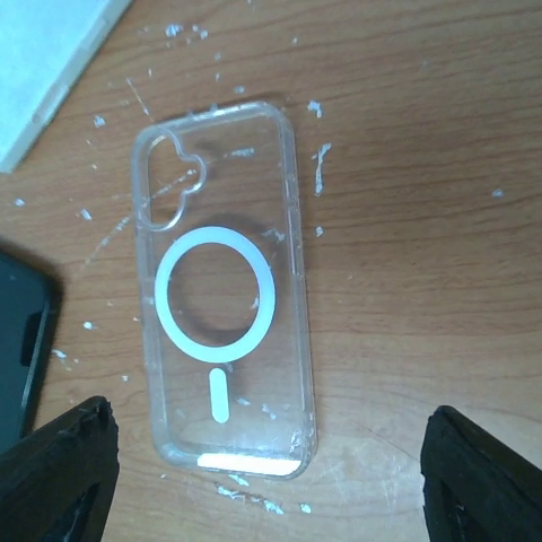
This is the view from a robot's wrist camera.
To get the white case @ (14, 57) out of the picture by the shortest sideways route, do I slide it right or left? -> Left.
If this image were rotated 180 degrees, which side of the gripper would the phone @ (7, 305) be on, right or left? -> Right.
